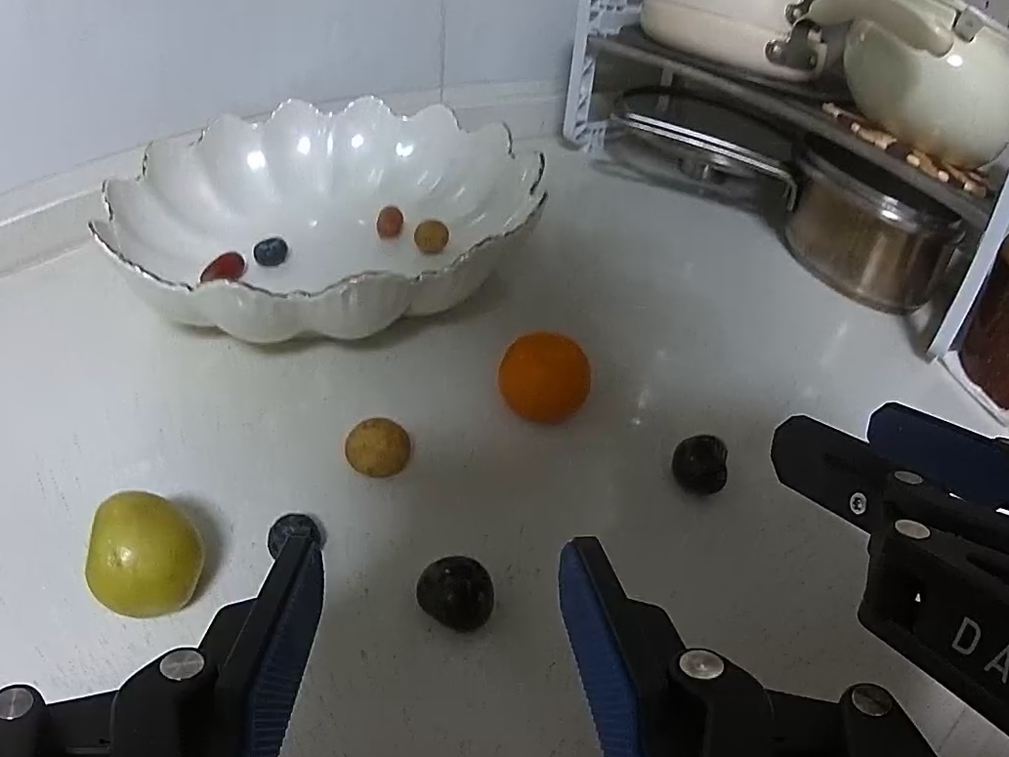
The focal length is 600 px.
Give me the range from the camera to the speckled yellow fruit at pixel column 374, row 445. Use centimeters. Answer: 25.2 centimeters
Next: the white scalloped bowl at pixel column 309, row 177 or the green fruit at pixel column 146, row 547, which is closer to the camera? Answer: the green fruit
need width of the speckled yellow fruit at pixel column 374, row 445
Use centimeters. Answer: 2.8 centimeters
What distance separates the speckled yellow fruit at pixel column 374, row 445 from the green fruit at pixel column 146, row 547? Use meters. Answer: 0.104 meters
